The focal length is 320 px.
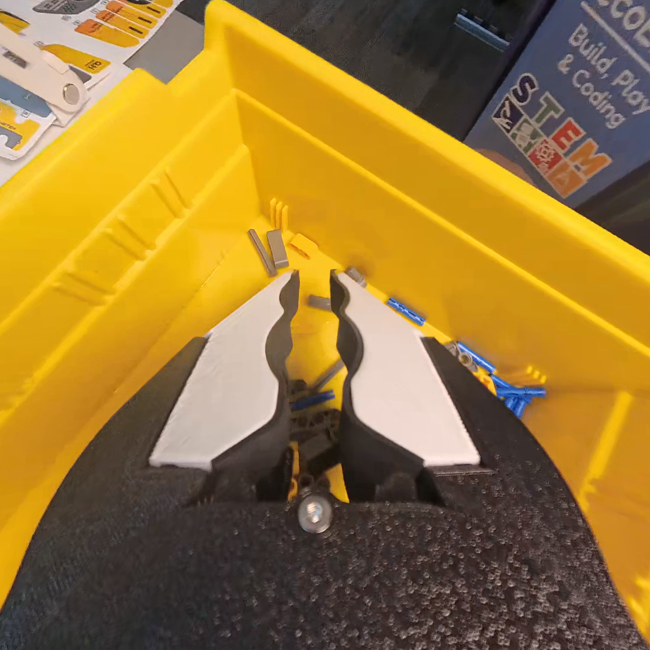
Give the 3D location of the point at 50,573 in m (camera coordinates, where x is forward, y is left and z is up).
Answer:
(0.050, 0.041, -0.037)

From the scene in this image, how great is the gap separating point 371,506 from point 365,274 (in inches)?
5.50

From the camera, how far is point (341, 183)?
0.13 meters

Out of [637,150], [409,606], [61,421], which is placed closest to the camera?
[409,606]

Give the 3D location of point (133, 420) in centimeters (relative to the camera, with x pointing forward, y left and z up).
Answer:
(7.1, 4.2, -2.0)

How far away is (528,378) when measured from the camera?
163 mm

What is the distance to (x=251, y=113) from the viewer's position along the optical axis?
0.403 ft

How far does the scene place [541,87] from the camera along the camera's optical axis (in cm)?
11.5

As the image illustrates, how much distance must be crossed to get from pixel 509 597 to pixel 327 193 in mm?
135

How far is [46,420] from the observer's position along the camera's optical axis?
0.14 metres

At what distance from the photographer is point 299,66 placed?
0.10 meters

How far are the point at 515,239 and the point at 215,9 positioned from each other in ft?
0.40

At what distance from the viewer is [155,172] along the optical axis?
0.11 metres

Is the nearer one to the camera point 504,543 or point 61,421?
point 504,543

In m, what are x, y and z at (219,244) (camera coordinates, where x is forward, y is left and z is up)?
(0.169, 0.057, 0.045)

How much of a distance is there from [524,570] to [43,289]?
5.43 inches

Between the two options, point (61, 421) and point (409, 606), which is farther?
point (61, 421)

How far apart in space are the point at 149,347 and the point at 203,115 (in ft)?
0.38

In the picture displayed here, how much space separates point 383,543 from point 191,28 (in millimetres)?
312

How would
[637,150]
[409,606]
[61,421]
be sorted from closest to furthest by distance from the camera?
1. [409,606]
2. [637,150]
3. [61,421]

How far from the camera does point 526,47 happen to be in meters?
0.11

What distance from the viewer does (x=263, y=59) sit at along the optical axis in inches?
3.94
